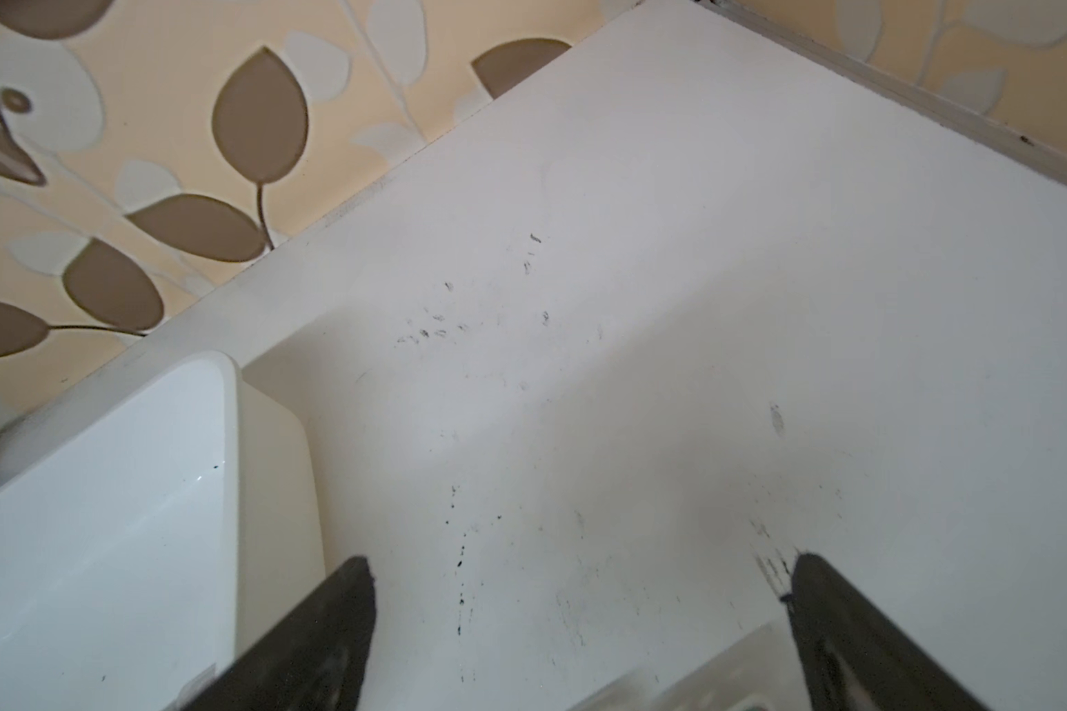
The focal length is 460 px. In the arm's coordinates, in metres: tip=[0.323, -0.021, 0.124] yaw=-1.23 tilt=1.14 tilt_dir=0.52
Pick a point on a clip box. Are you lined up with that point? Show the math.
Clip box: at (694, 698)
Where the gripper would land, going straight down: (685, 639)
Error right in the image ~ 0.000 m
Error up in the image ~ -0.017 m
Image right, in the arm's axes = (cos(yaw), sin(yaw)) = (cos(-1.23), sin(-1.23)) = (0.334, -0.942)
Image up, in the arm's axes = (-sin(yaw), cos(yaw)) = (0.942, 0.334)
Move = error right * image right + error up * image up = 0.000 * (0.334, -0.942) + (-0.017) * (0.942, 0.334) = (-0.016, -0.006) m
Target = tip + move = (0.323, -0.021) + (-0.016, -0.006) = (0.307, -0.027) m
Length of the move = sqrt((-0.016)**2 + (-0.006)**2) = 0.017 m
Lined up (within 0.02 m)? 0.017 < 0.02, so yes
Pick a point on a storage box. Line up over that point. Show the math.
Storage box: at (120, 492)
Where the gripper would land, going straight down: (685, 639)
Error right in the image ~ -0.326 m
Error up in the image ~ 0.073 m
Image right, in the arm's axes = (cos(yaw), sin(yaw)) = (cos(-1.23), sin(-1.23)) = (0.334, -0.942)
Image up, in the arm's axes = (-sin(yaw), cos(yaw)) = (0.942, 0.334)
Move = error right * image right + error up * image up = -0.326 * (0.334, -0.942) + 0.073 * (0.942, 0.334) = (-0.040, 0.331) m
Target = tip + move = (0.323, -0.021) + (-0.040, 0.331) = (0.283, 0.310) m
Length of the move = sqrt((-0.040)**2 + 0.331**2) = 0.333 m
Lined up before moving (within 0.02 m)? 0.333 >= 0.02, so no
